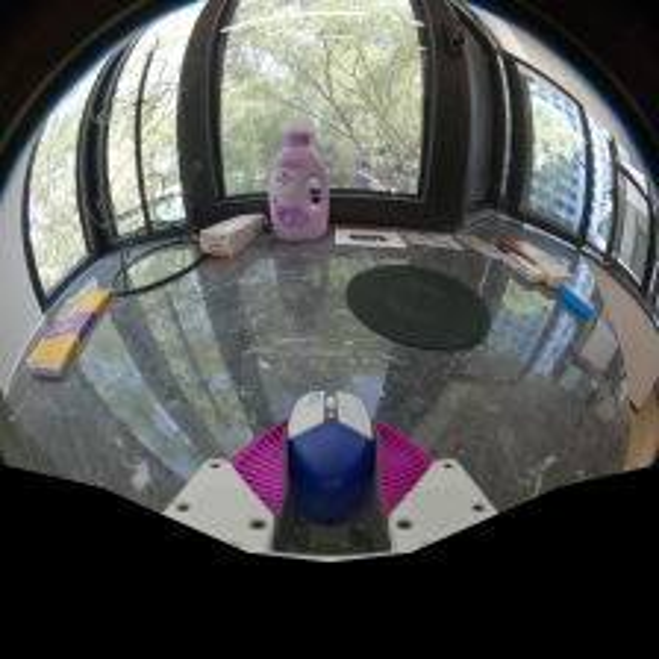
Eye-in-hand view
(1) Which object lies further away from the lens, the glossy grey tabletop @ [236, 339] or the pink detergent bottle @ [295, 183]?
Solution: the pink detergent bottle
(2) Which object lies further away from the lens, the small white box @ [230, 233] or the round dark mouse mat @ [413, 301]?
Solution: the small white box
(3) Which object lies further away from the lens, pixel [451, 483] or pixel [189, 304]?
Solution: pixel [189, 304]
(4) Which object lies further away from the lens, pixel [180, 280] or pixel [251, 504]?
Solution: pixel [180, 280]
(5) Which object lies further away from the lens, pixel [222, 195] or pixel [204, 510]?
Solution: pixel [222, 195]
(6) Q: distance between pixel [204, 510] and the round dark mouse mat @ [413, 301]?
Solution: 34.7 centimeters
